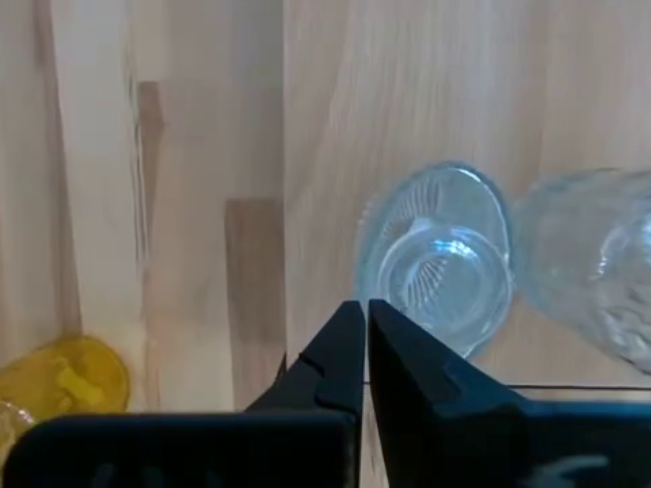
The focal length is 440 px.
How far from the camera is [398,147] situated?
0.611ft

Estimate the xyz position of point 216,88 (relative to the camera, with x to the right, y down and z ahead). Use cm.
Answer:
(-5.7, -8.1, 23.0)

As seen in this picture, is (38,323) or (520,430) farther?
(38,323)

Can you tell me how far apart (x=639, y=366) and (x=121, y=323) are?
0.241 m

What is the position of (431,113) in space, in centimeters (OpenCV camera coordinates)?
(4.4, -5.4, 18.4)

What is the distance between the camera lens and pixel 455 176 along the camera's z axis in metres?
0.185

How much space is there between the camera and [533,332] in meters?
0.196

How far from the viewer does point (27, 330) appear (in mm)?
254

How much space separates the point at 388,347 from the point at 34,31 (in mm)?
260

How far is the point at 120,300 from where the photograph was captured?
9.80 inches

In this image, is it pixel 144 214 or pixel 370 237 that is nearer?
pixel 370 237

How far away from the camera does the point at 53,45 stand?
23.2 centimetres

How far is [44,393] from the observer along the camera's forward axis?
0.207 m

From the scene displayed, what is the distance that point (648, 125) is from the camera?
0.590ft

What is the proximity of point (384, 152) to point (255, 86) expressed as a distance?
8.6cm

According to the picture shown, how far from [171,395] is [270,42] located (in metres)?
0.202

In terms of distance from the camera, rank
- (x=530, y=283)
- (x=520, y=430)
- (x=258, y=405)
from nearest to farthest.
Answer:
1. (x=520, y=430)
2. (x=258, y=405)
3. (x=530, y=283)
